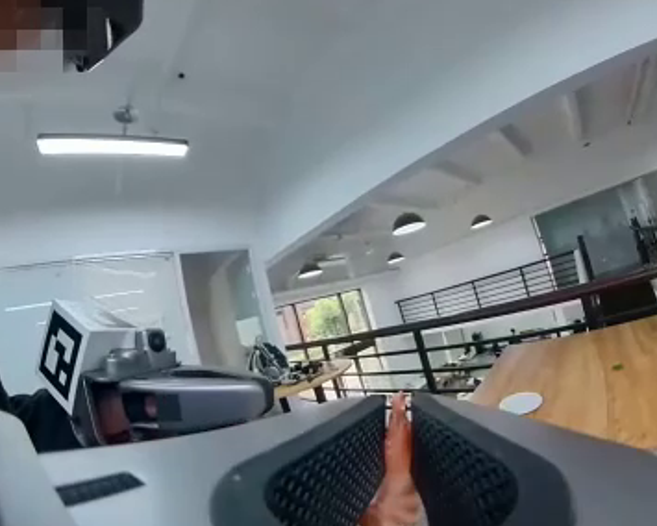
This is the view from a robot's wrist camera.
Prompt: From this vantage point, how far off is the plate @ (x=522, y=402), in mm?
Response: approx. 739 mm

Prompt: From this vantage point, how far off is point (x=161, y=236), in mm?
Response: approx. 3069 mm

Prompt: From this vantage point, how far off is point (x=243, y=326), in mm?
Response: approx. 3951 mm

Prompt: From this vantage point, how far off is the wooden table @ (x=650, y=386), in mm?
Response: approx. 435 mm

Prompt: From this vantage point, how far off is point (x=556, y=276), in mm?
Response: approx. 5043 mm

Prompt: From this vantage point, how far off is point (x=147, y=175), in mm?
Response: approx. 3159 mm

